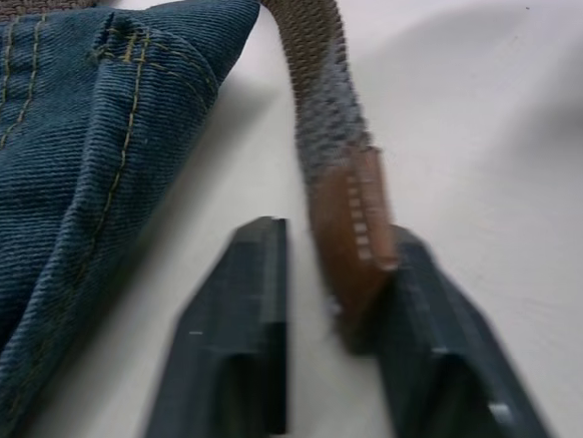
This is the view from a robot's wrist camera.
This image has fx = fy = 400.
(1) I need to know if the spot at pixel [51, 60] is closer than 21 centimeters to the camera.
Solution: Yes
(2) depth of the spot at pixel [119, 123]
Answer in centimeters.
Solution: About 8.7 centimeters
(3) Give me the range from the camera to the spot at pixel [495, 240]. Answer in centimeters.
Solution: About 9.7 centimeters
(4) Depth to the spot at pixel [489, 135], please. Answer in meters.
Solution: About 0.120 meters
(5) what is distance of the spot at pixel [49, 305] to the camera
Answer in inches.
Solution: About 2.8 inches
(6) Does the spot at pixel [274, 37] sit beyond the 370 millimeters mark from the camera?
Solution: No
